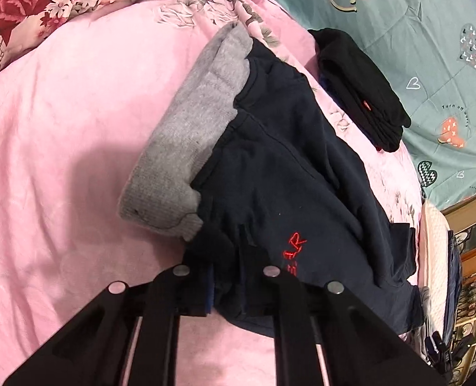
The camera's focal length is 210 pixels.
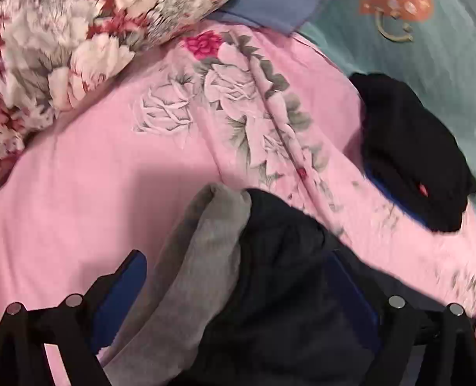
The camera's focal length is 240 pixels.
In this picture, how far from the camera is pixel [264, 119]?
approx. 25.2 centimeters
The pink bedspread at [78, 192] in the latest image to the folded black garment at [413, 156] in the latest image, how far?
approx. 34.5 centimeters
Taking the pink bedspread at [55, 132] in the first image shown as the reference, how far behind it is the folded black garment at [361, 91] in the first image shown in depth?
approx. 18.2 centimeters
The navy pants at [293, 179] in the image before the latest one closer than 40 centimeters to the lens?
yes
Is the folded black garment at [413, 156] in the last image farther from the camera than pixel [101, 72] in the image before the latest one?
yes
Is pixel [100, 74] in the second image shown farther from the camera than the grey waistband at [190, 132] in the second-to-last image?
yes
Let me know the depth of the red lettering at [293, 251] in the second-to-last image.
approx. 15.8 centimeters
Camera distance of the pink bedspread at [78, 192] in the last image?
approx. 15.4 centimeters
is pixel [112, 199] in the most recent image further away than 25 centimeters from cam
no
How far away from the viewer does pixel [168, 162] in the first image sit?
approx. 10.9 centimeters
